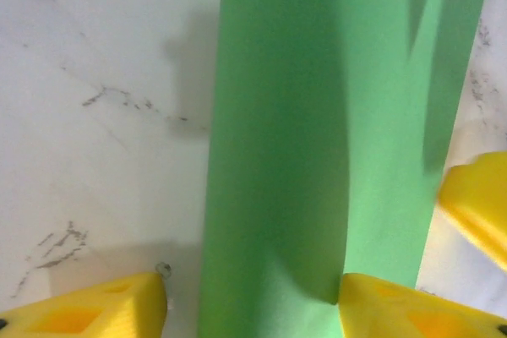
| tool tip to the green sheet near (339, 78) along axis | 28 millimetres |
| the green sheet near (339, 78) lateral displacement | right 24 millimetres |
| the green sheet near (339, 78) offset above or below gripper aim (wrist camera) | up 53 millimetres |
